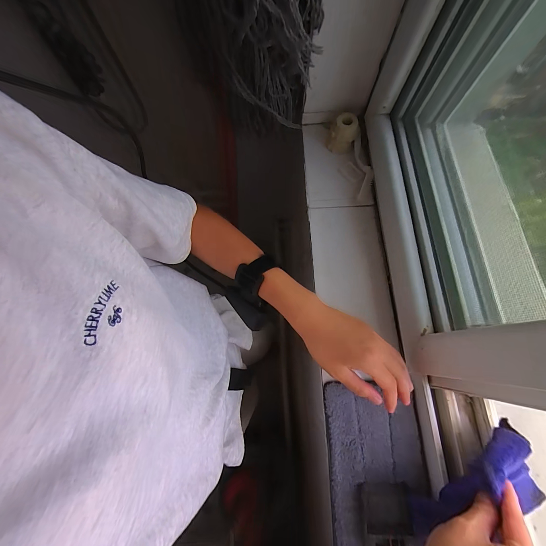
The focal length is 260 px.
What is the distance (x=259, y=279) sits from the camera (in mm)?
305

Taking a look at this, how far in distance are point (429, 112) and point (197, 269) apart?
39.7cm

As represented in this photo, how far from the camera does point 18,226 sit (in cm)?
14.1

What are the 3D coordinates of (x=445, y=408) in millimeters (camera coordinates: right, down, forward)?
(202, 158, 302)

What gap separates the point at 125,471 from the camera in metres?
0.160

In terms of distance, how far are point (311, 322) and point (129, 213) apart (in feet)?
0.669

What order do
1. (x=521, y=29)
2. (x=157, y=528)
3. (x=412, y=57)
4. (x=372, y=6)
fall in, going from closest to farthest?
(x=157, y=528) < (x=372, y=6) < (x=412, y=57) < (x=521, y=29)

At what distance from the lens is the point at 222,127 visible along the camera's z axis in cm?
82.4

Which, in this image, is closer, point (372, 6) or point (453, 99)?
point (372, 6)

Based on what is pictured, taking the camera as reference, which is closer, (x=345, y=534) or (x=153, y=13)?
(x=345, y=534)

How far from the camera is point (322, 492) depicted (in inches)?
30.19

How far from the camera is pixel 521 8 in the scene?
0.247 meters

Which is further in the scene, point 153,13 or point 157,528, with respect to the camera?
point 153,13

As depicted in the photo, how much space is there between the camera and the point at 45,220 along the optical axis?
0.152 metres

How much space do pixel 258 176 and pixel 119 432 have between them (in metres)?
0.999

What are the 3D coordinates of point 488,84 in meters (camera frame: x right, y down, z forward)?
(0.350, -0.306, 0.420)

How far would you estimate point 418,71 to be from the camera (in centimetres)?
32.0

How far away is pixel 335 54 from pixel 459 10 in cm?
14.2

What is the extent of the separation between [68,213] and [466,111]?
61.8 cm

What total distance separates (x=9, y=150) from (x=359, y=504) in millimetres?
440

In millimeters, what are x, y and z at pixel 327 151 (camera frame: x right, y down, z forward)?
(95, -214, 454)

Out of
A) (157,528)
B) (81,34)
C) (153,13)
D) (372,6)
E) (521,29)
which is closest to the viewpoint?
(157,528)

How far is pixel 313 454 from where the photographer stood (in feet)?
2.794
